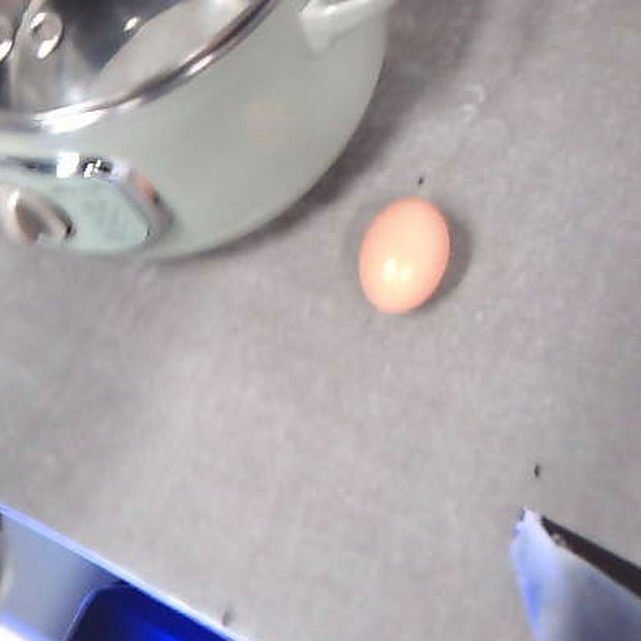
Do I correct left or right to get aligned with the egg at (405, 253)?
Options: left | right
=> right
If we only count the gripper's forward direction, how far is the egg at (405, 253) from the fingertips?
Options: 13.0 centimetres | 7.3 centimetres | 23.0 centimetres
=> 23.0 centimetres
